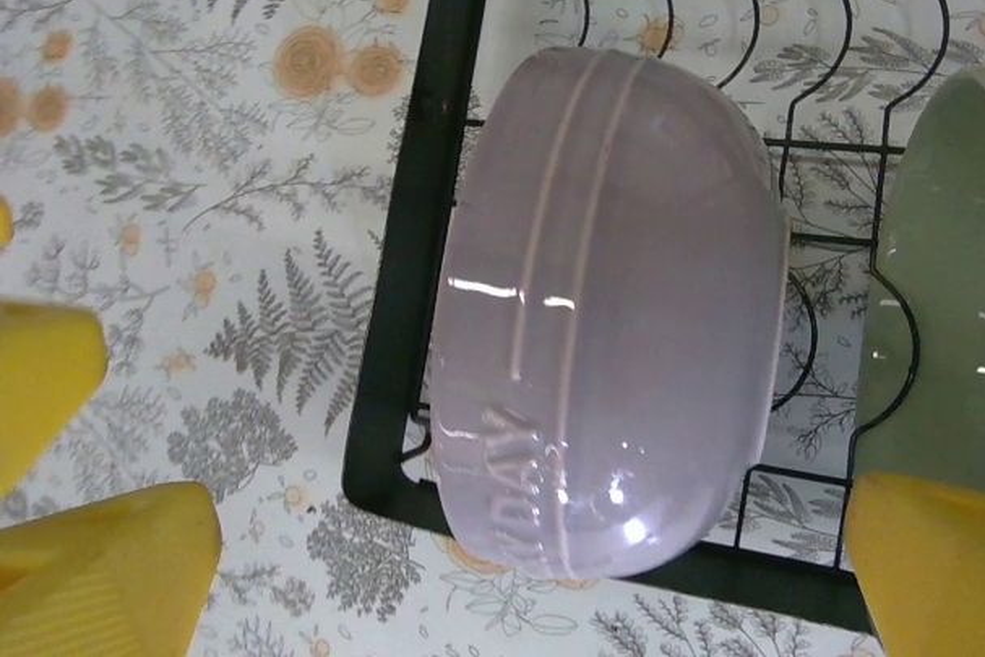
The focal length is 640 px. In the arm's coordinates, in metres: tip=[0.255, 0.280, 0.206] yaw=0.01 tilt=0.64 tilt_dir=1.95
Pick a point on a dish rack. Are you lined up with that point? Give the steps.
Dish rack: pixel (734, 575)
Going straight down, the gripper lands at: (574, 471)
Gap right in the picture ≈ 0.033 m
Gap up in the picture ≈ -0.051 m
Picture right, in the arm's axes = (cos(yaw), sin(yaw)) = (cos(0.01), sin(0.01)) = (1.000, 0.010)
Picture up, in the arm's axes = (-sin(yaw), cos(yaw)) = (-0.010, 1.000)
Move = gap right × picture right + gap up × picture up = 0.033 × (1.000, 0.010) + (-0.051) × (-0.010, 1.000) = (0.034, -0.051) m
New position = tip + move = (0.255, 0.280) + (0.034, -0.051) = (0.289, 0.229) m
Length of the move = √(0.034² + (-0.051)²) = 0.061 m
Lined up (within 0.02 m)? 0.061 ≥ 0.02, so no
